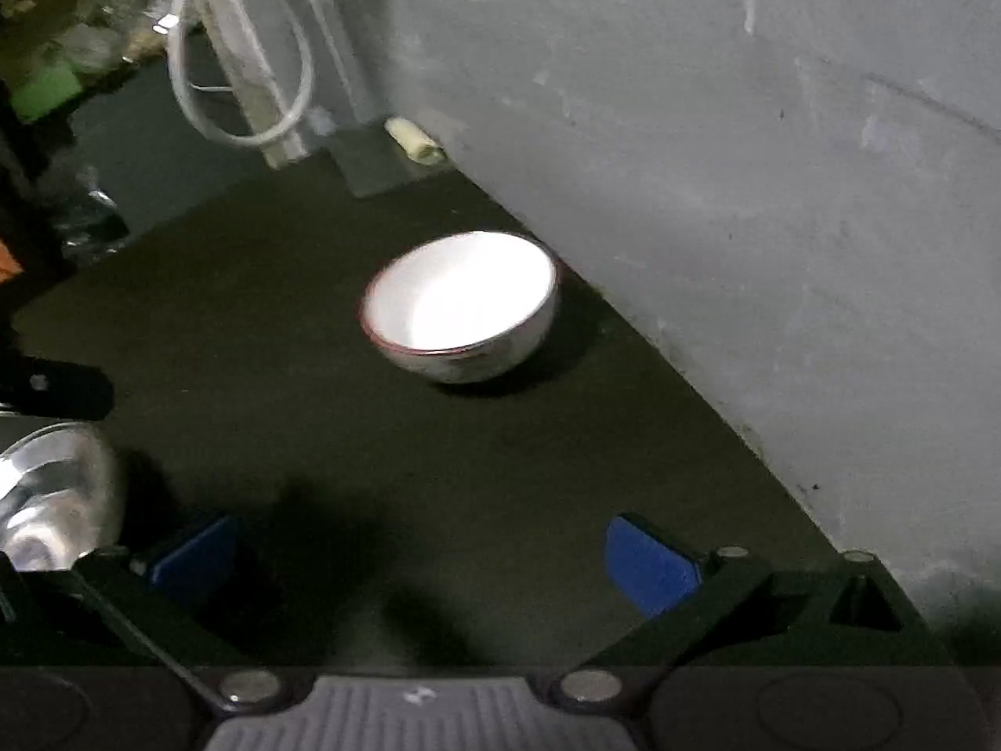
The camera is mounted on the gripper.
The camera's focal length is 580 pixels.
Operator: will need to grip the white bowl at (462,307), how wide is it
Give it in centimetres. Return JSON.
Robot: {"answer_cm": 8}
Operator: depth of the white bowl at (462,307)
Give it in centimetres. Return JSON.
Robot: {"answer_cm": 26}
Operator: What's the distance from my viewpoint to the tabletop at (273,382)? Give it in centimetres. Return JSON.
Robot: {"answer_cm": 30}
